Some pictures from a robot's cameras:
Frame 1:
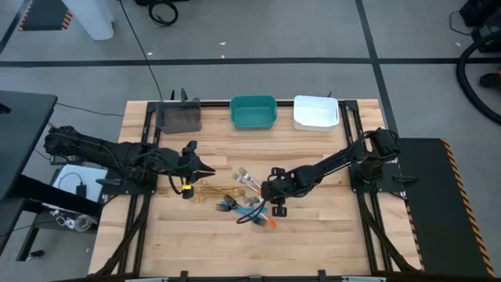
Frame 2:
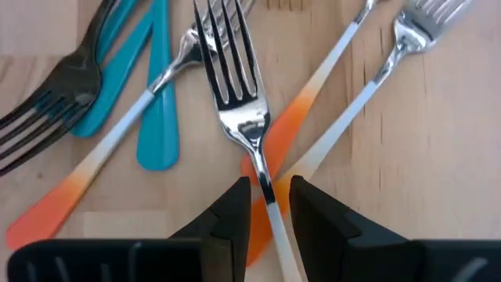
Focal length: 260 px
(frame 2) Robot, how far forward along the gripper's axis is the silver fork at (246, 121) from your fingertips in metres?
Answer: 0.023
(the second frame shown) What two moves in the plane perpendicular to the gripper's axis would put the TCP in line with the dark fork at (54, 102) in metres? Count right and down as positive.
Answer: -0.102, -0.032
